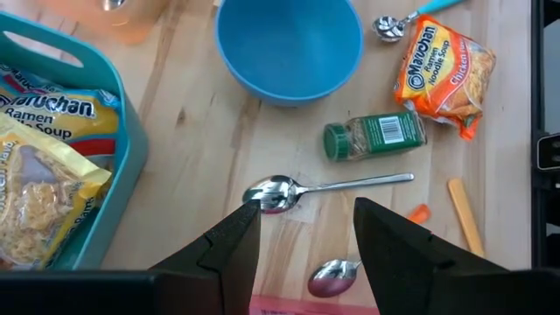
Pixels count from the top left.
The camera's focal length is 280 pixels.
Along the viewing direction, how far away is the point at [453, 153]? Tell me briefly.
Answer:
Approximately 35.7 centimetres.
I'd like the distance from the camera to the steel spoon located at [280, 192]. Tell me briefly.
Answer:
Estimated at 31.2 centimetres.
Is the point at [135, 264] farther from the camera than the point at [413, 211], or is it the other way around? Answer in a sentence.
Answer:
The point at [413, 211] is further away.
